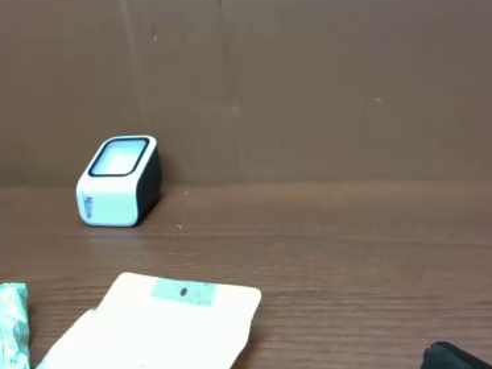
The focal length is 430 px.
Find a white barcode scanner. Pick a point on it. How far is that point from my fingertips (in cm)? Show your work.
Where the fingertips would meet: at (216, 362), depth ≈ 9.5 cm
White barcode scanner: at (120, 182), depth ≈ 54.7 cm
Ahead = object depth - fingertip depth = 54.7 - 9.5 = 45.2 cm
Right of the fingertips ≈ -12.4 cm
Down from the fingertips ≈ -6.4 cm
Distance = √(ahead² + right² + down²) = √(45.2² + (-12.4)² + (-6.4)²) = 47.3 cm
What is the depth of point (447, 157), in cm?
55.6
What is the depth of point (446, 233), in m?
0.45
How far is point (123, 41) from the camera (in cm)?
60.3
